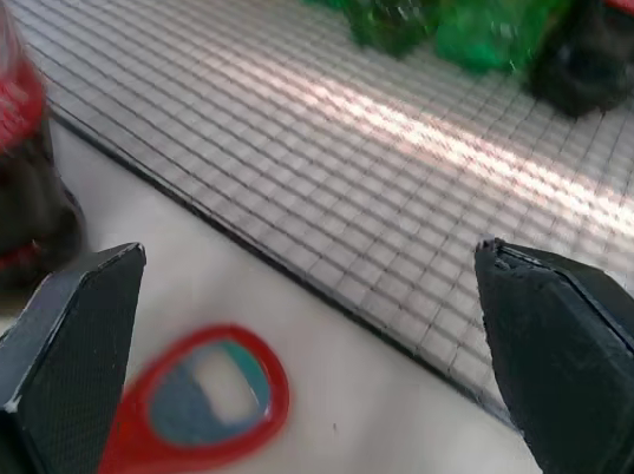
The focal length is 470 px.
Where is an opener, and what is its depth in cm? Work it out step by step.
Pixel: (200, 400)
Edges: (170, 347), (198, 469)
Apparent size = sqrt((198 - 170)^2 + (469 - 347)^2) = 125 px
Physical size ≈ 4.1 cm
Depth = focal length * physical size / apparent size = 470 * 4.1 / 125 = 15.4 cm
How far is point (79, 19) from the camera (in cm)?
31.7
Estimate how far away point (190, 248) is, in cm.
20.2
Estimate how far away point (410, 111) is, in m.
0.289
